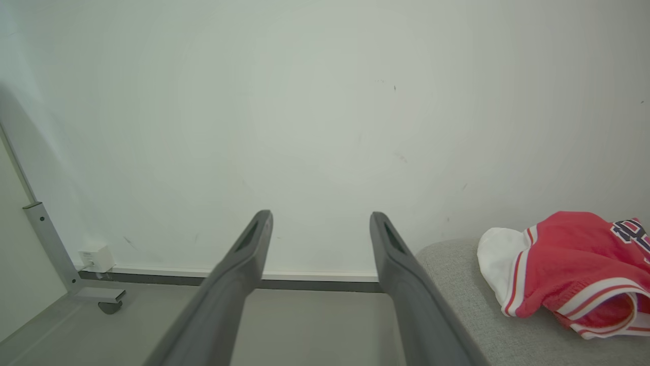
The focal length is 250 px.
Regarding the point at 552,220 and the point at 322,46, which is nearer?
the point at 552,220

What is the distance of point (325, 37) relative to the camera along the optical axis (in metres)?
0.53

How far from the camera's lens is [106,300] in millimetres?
731

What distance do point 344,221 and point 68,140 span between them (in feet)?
2.80

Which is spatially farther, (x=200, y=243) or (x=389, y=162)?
(x=200, y=243)

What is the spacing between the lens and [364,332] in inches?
25.78

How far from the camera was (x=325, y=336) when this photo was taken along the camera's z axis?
25.70 inches

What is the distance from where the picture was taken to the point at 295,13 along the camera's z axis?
1.695 ft

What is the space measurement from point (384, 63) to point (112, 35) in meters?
0.65

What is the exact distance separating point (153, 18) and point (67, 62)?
0.29m

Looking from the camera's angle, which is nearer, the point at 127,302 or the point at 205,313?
the point at 205,313

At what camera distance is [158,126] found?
2.150ft

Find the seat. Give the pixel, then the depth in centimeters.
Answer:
[457,264], 36.8 centimeters

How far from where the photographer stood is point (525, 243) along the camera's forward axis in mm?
304

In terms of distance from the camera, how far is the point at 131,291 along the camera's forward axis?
2.829ft

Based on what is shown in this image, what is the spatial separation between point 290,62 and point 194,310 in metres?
0.60

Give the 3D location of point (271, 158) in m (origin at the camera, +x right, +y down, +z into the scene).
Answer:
(-0.139, -0.117, 0.651)

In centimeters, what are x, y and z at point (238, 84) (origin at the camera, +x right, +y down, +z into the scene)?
(-20.4, -28.3, 58.7)
